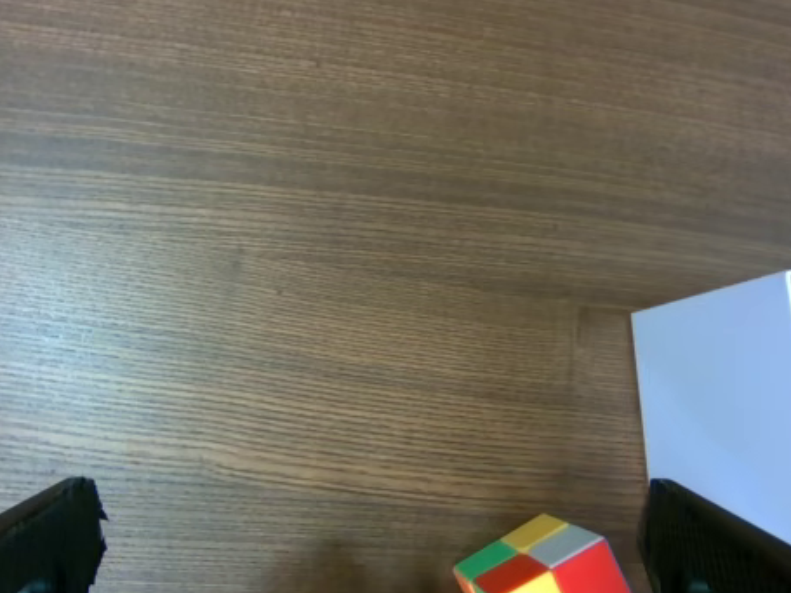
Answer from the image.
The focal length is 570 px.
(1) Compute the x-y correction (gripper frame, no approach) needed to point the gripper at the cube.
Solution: Right by 6.2 cm, down by 10.3 cm.
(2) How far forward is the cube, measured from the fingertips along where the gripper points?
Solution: 6.9 cm.
